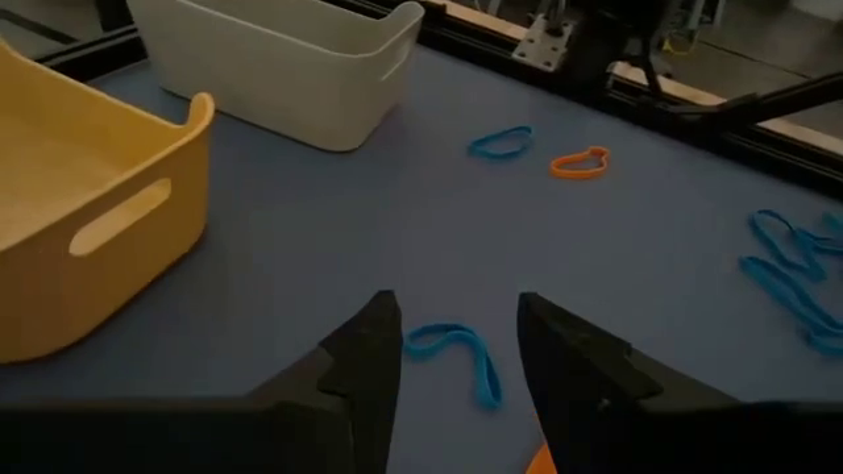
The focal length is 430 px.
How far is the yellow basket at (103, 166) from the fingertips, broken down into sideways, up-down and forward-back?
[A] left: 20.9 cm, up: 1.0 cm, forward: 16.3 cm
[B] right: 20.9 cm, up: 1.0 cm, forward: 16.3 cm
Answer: A
